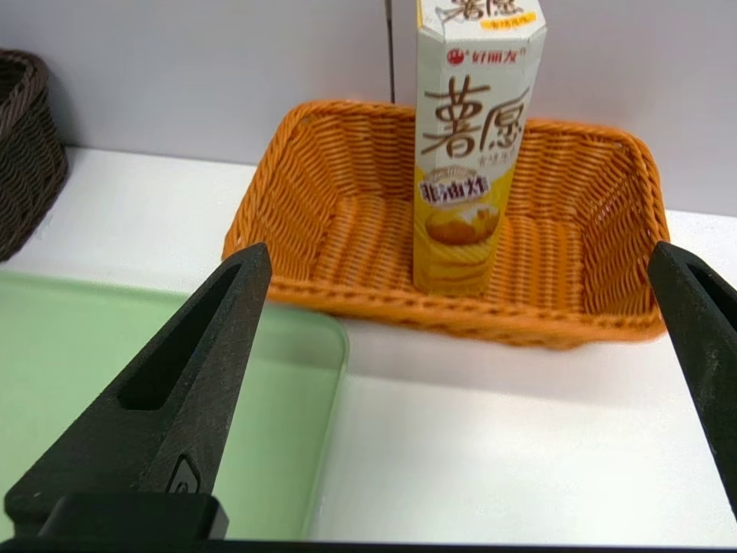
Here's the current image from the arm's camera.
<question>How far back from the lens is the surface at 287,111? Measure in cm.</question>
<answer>Approx. 45.9 centimetres.</answer>
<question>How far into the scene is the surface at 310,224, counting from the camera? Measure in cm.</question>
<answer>Approx. 43.4 centimetres.</answer>
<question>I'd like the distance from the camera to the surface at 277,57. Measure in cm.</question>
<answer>Approx. 41.5 centimetres.</answer>
